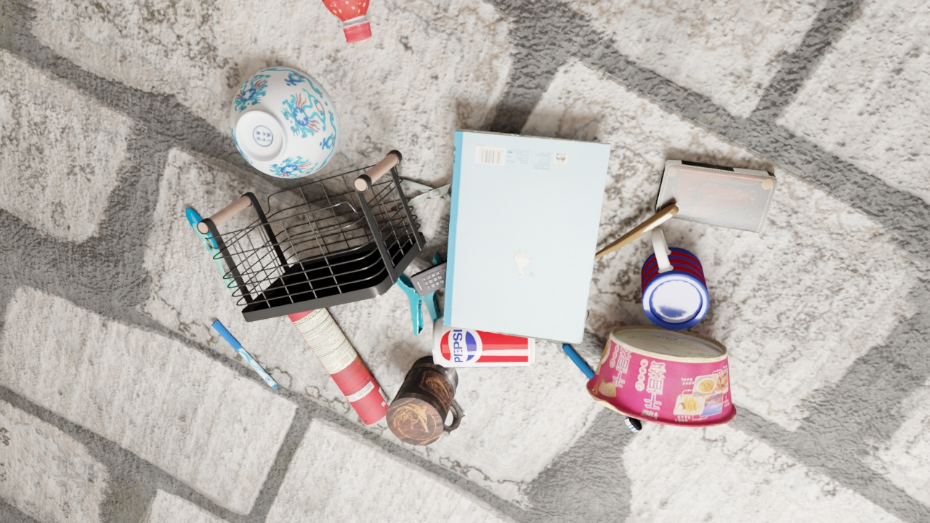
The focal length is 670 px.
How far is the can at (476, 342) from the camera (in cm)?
88.9
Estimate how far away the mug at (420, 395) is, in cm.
94.4
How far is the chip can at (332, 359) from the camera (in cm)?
98.0
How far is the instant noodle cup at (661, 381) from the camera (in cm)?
81.2
